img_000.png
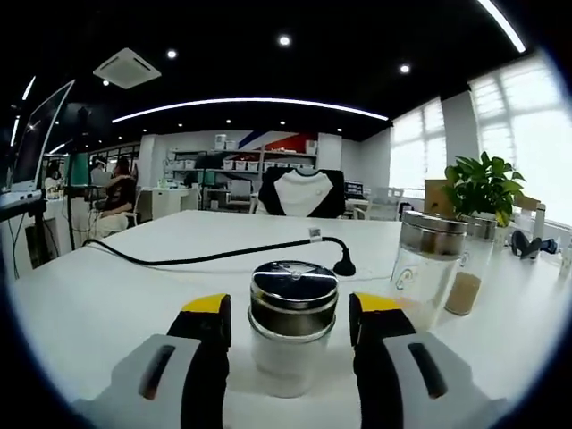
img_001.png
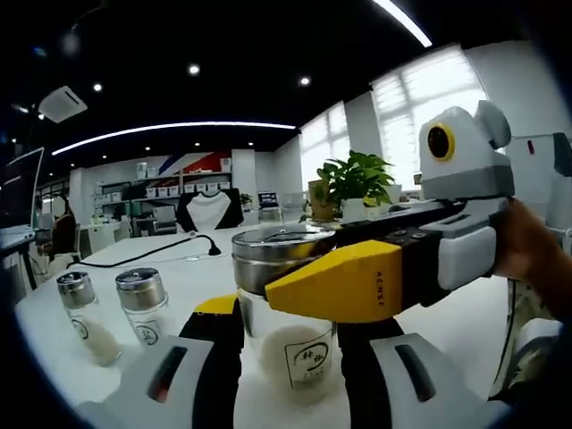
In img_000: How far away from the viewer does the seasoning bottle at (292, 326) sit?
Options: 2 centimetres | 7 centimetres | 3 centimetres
7 centimetres
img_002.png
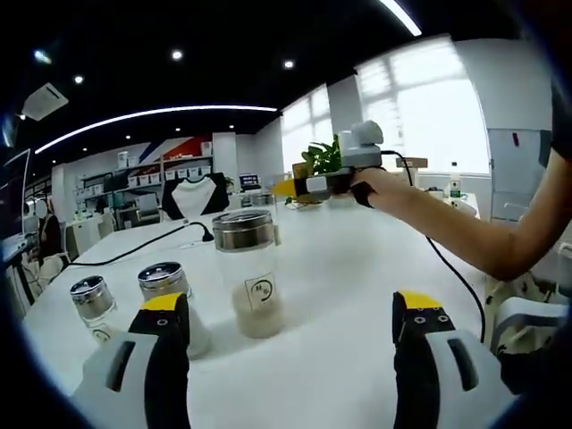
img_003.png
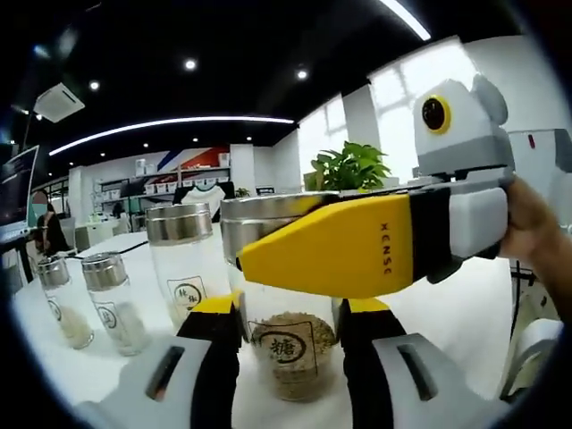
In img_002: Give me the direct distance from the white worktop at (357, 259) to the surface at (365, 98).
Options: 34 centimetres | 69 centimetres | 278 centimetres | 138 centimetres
278 centimetres
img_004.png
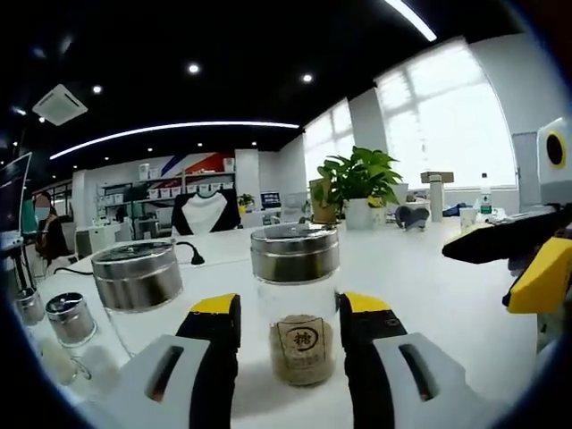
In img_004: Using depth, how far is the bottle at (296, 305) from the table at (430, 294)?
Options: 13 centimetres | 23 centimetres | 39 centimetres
23 centimetres
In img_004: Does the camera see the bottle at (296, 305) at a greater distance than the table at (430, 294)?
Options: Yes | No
No
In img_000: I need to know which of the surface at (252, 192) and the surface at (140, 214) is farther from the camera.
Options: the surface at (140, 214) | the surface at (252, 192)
the surface at (252, 192)
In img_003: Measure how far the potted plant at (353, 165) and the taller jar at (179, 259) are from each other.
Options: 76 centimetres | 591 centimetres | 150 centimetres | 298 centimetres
76 centimetres
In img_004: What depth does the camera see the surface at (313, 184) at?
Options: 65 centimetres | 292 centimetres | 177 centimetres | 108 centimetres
108 centimetres
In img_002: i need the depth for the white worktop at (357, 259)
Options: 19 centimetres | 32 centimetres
32 centimetres
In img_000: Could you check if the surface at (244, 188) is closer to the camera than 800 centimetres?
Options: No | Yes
Yes
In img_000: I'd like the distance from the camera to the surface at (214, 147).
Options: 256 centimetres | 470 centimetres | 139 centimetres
470 centimetres
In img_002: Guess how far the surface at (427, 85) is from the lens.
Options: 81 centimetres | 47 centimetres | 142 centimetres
142 centimetres
